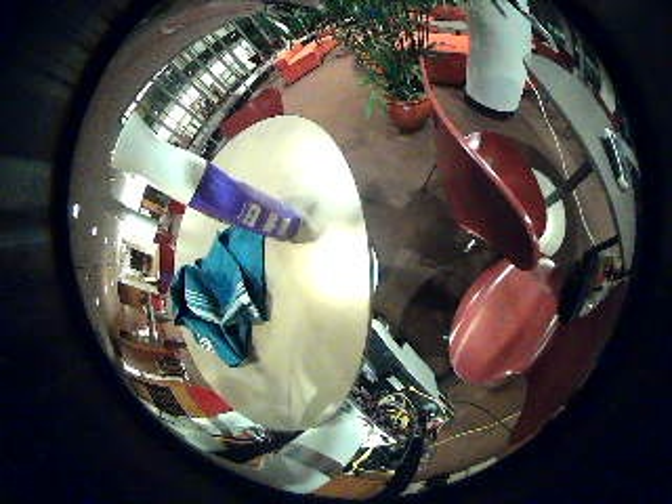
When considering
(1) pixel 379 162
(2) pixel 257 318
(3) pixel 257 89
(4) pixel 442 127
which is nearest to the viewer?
(2) pixel 257 318

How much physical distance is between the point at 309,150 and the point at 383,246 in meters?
0.848

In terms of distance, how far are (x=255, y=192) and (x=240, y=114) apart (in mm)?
898

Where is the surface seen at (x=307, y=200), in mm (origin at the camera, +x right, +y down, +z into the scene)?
(-77, -18, 244)

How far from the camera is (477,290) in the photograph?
40.6cm

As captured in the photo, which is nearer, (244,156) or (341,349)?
(341,349)

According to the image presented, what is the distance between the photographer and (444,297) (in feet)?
2.521

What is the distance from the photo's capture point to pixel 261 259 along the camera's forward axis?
0.234 meters

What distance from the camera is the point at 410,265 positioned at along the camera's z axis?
35.96 inches

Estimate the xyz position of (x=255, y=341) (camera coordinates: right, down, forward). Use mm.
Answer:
(-176, 225, 191)

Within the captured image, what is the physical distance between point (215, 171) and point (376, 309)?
103.7 centimetres

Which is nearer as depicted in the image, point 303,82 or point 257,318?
point 257,318

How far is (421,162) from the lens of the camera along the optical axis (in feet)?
3.726

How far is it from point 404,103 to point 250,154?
102.9 centimetres

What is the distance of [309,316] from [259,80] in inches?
222.41

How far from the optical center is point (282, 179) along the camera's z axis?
0.934ft

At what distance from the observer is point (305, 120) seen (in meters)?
0.329

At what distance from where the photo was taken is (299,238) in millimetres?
226

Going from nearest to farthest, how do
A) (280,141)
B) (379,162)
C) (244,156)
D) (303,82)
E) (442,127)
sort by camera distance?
(442,127) → (280,141) → (244,156) → (379,162) → (303,82)

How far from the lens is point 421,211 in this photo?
101.1 centimetres

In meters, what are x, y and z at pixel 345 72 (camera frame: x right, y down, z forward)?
(-0.194, -2.500, 2.228)

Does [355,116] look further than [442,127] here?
Yes

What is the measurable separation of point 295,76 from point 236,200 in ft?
14.793
